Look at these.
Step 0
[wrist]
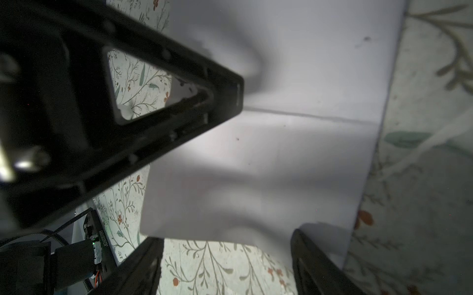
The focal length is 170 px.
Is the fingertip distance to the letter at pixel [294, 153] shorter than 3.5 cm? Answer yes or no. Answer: no
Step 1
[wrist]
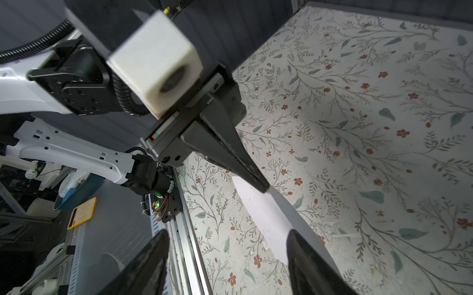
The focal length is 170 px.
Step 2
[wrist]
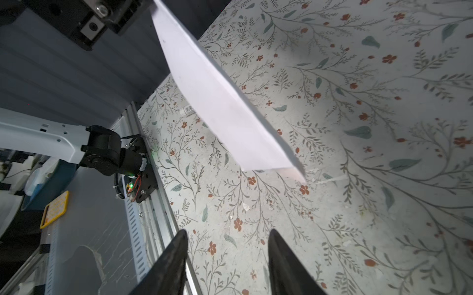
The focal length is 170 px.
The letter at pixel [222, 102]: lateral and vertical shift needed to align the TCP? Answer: left: 0.2 cm, up: 6.5 cm
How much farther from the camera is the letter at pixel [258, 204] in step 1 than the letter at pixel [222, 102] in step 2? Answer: 6.1 cm
